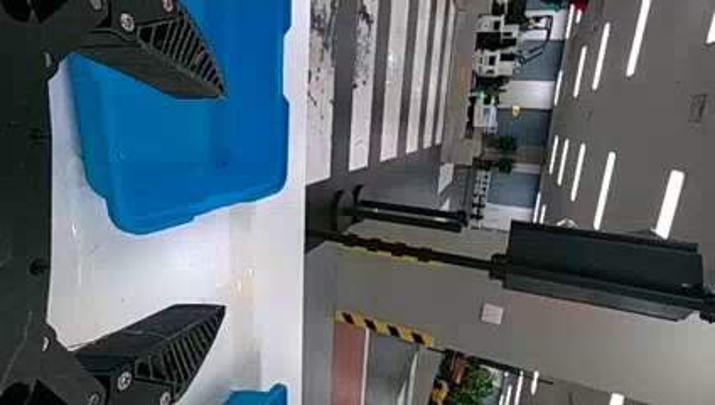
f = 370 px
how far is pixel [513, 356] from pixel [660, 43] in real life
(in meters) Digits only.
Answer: 4.48
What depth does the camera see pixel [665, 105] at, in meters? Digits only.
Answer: 4.02
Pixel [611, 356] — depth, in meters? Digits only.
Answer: 2.21
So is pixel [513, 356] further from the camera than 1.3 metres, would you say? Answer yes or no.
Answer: Yes
